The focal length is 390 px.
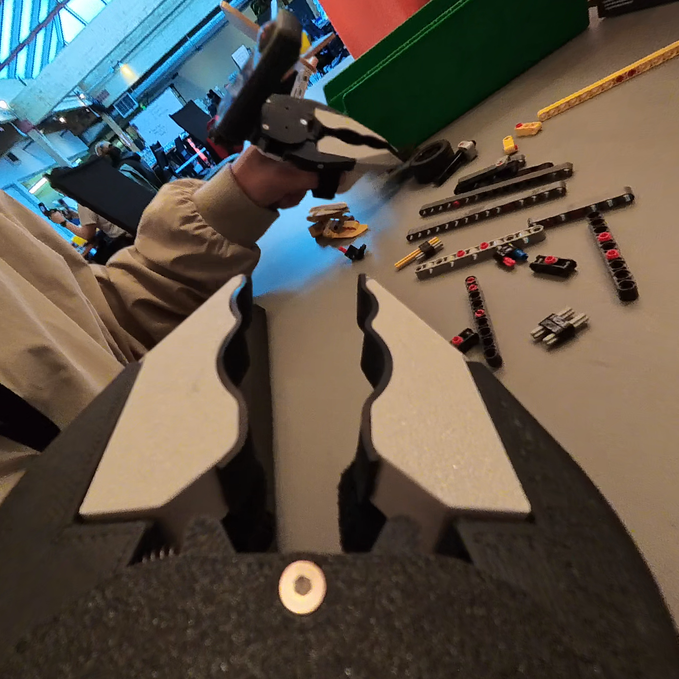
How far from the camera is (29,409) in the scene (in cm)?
25.3

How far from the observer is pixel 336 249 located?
416 millimetres

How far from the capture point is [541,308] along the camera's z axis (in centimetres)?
22.5

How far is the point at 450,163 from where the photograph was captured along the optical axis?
0.385 m

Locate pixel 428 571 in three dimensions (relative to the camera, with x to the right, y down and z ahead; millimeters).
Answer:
(11, 30, 54)

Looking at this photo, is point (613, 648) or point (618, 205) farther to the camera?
point (618, 205)

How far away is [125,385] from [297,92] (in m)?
1.097

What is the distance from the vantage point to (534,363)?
204 millimetres

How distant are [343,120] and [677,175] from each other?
0.285 meters

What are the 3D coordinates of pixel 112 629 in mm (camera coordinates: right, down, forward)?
(-27, 34, 46)

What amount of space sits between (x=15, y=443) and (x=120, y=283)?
0.704ft

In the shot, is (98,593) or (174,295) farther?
(174,295)

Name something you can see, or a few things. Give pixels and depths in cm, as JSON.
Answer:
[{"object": "wheel", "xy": [432, 159], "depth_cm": 38.0}]

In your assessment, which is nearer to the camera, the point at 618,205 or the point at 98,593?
the point at 98,593

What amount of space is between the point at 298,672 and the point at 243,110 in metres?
0.384

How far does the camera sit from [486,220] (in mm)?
307

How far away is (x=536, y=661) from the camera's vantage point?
4.7cm

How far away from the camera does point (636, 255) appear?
8.44 inches
